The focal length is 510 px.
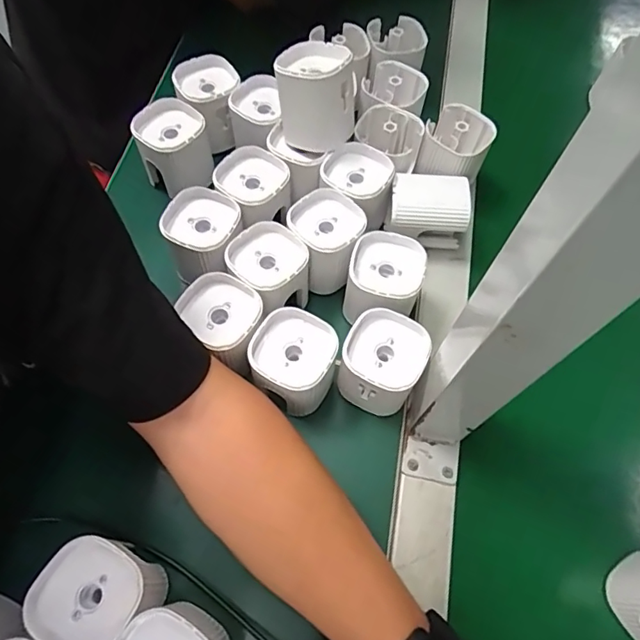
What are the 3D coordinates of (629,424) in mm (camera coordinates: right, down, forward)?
(294, 100, 484)

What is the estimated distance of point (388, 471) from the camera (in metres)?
0.361

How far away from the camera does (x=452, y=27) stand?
0.651 metres

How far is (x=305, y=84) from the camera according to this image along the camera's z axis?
378 mm

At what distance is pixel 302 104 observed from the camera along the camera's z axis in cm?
39.8

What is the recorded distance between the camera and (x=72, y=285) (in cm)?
24.7

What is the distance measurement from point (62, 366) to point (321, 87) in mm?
262

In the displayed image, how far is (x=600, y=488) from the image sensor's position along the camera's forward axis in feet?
1.222

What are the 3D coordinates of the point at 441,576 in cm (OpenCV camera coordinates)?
(8.1, 17.1, 33.8)

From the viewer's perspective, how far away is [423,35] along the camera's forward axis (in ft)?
1.632

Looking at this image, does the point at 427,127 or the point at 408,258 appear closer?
the point at 408,258

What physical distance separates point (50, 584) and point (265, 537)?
11.8 centimetres

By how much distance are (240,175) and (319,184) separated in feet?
0.216

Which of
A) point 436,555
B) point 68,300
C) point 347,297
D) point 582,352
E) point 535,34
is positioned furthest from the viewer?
point 535,34

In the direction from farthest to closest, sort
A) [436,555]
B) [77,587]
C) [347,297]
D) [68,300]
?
1. [347,297]
2. [436,555]
3. [77,587]
4. [68,300]

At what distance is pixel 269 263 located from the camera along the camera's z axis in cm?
38.1

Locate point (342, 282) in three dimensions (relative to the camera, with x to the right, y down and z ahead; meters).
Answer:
(0.018, -0.031, 0.419)

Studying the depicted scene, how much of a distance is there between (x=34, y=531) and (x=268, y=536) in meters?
0.159

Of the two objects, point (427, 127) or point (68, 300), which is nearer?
point (68, 300)

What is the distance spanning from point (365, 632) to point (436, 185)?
330mm

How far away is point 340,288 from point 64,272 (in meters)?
0.227

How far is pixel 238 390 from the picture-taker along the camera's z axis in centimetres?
32.1

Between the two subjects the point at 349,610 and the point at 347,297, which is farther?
the point at 347,297
